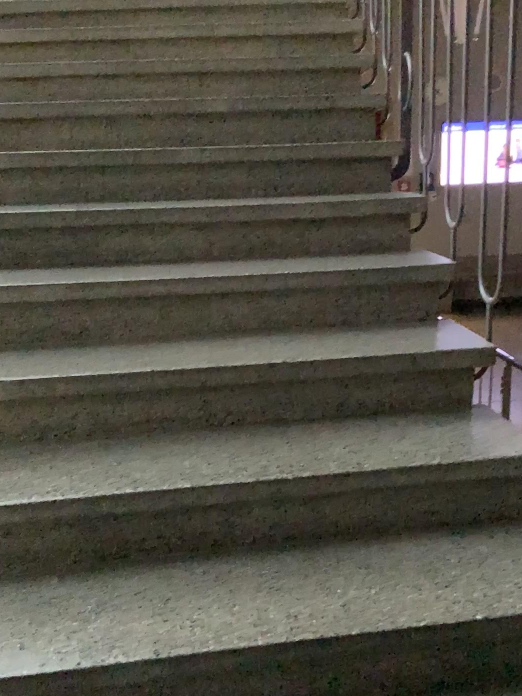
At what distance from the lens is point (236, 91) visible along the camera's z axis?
2.91m

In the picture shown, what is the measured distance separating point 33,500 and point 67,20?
2.64 metres

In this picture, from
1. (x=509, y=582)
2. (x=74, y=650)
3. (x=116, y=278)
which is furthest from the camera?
(x=116, y=278)

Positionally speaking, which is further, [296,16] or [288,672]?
[296,16]

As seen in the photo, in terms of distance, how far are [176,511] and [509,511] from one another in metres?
0.69

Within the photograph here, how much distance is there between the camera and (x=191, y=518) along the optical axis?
1.55 metres

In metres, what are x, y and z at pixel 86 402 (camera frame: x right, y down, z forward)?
(-0.39, 0.12, 1.79)

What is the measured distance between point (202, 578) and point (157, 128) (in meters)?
1.80

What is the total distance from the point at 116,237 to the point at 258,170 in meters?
0.61

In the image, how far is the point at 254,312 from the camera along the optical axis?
207cm

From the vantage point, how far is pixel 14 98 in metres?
2.96

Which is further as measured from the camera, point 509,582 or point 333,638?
point 509,582

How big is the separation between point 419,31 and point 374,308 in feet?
2.72

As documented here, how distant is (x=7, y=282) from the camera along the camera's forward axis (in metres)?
2.13

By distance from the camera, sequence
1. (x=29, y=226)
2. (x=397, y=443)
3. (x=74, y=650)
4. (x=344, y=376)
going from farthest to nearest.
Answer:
(x=29, y=226)
(x=344, y=376)
(x=397, y=443)
(x=74, y=650)

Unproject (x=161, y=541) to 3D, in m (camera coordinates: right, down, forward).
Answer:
(-0.20, 0.38, 1.56)

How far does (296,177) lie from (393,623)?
171 cm

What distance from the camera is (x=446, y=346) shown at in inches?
75.5

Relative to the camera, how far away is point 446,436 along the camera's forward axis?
172cm

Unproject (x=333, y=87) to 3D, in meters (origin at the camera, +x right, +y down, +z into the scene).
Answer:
(0.27, -0.95, 2.93)

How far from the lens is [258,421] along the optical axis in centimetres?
183

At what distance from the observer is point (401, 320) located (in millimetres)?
2109

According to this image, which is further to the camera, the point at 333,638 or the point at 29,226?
the point at 29,226
